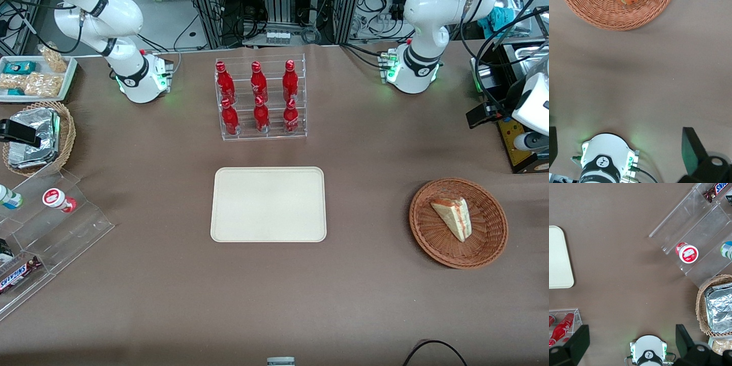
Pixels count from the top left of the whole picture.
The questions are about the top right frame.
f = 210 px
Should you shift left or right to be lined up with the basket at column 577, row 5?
left
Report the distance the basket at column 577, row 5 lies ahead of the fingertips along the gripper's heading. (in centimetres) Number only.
39.2
